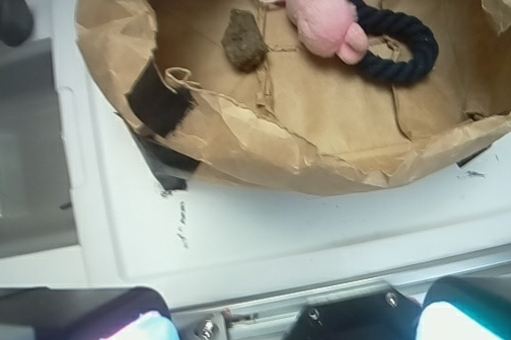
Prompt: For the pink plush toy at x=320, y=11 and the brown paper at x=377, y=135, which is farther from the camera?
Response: the brown paper

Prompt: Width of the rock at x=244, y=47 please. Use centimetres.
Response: 2.9 cm

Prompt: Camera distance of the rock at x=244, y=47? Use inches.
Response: 9.5 in

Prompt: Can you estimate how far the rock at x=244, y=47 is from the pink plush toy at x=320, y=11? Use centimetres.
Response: 5.9 cm

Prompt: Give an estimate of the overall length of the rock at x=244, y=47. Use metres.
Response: 0.042 m

